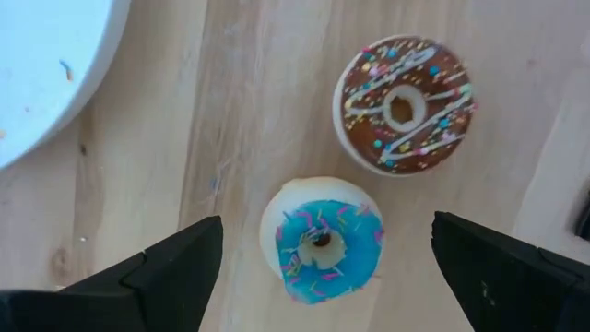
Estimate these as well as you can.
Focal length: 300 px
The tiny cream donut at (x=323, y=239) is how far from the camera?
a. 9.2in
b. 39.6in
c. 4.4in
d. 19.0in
c
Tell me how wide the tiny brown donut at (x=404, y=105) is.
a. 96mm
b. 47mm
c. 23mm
b
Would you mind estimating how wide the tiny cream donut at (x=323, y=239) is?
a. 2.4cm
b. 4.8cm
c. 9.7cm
b
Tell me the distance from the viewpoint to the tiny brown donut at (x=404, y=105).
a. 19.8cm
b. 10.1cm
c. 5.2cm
b
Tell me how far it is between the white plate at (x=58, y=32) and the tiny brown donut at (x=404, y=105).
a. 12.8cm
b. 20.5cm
a
